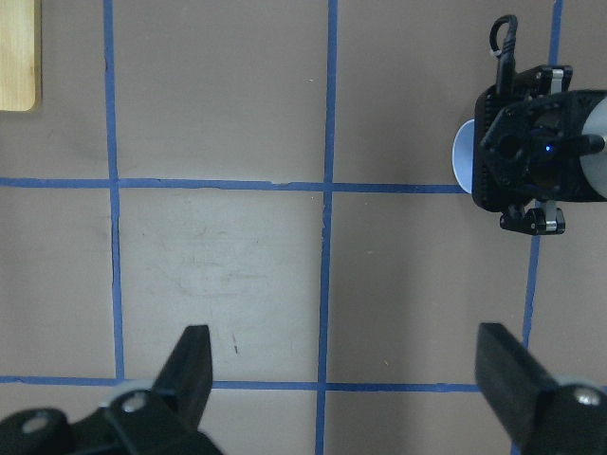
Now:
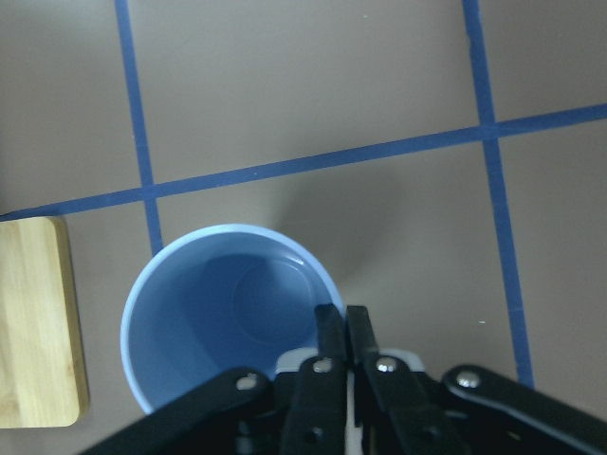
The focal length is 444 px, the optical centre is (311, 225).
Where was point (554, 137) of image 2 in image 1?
out of view
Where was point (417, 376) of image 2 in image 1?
on the gripper
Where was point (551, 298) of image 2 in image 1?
[353, 69]
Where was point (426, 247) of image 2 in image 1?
[286, 26]
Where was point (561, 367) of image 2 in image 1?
[352, 112]
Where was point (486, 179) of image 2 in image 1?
out of view
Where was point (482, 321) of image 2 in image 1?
[312, 78]
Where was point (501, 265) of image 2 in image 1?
[328, 45]
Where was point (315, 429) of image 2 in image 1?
on the gripper
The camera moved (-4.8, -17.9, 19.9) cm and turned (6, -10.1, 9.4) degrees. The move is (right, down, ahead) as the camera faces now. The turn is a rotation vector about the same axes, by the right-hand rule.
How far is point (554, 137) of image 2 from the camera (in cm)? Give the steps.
Same point in image 1: out of view, so can't triangulate
Estimated depth: about 28.1 cm
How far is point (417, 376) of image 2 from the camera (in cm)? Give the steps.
Same point in image 1: it moves with the camera, so can't triangulate
Estimated depth: about 10.9 cm
